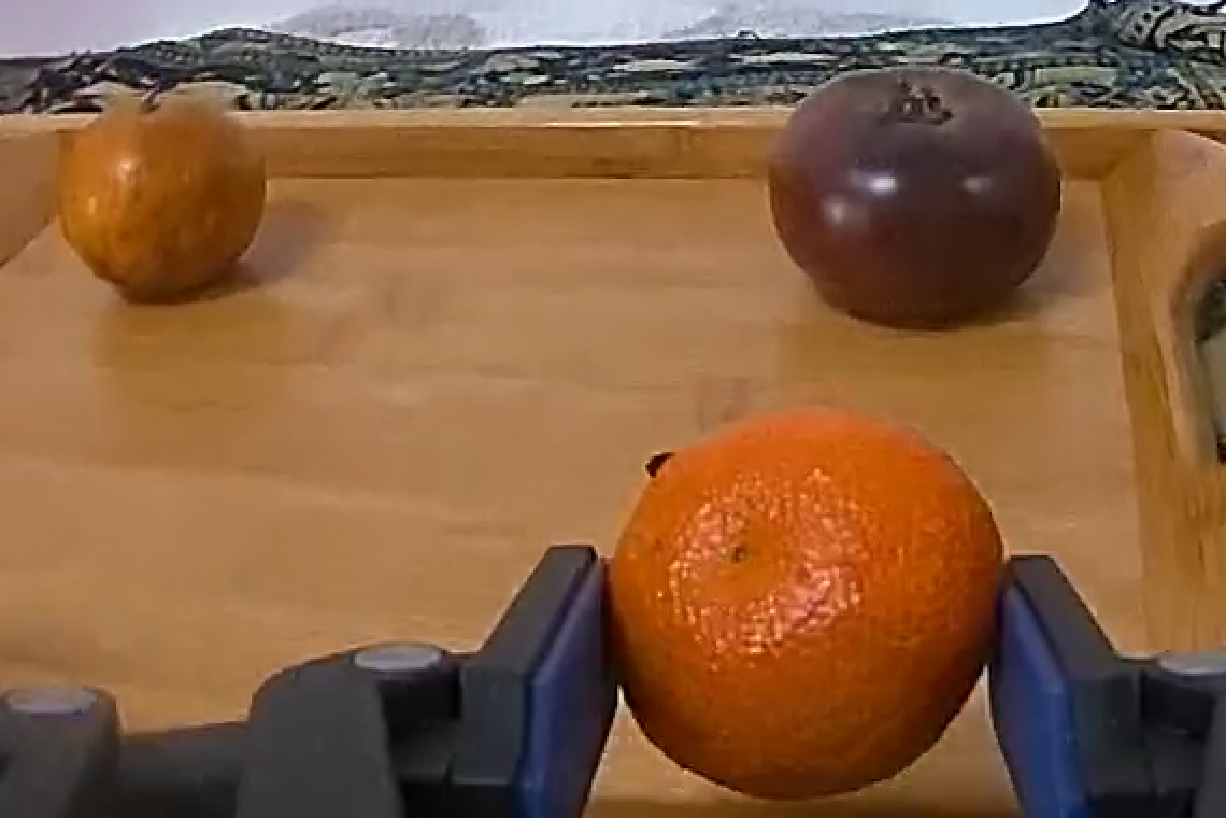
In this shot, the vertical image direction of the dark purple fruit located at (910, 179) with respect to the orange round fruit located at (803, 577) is up.
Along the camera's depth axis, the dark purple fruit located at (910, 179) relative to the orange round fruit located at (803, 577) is farther.
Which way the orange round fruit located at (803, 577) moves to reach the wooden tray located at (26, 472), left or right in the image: left.
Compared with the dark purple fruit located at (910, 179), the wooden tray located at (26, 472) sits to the left in the photo.
